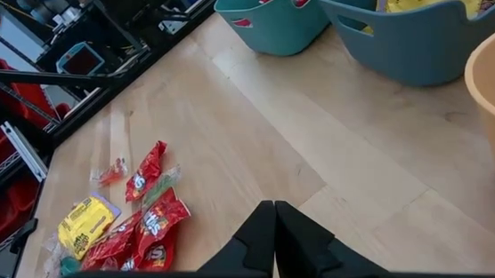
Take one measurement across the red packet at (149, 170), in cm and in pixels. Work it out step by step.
Real size ≈ 8.6 cm
Edge pixels: (127, 201), (166, 148)
Apparent size = √((166 - 127)² + (201 - 148)²) = 66 px
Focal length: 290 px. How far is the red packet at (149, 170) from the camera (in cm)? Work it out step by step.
Distance from the camera = focal length · real size / apparent size = 290 · 8.6 / 66 = 37.8 cm
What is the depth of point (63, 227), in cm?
37.8
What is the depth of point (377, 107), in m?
0.247
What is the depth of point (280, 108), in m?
0.317
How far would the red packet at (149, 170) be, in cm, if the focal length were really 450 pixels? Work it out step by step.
Distance from the camera = focal length · real size / apparent size = 450 · 8.6 / 66 = 58.6 cm
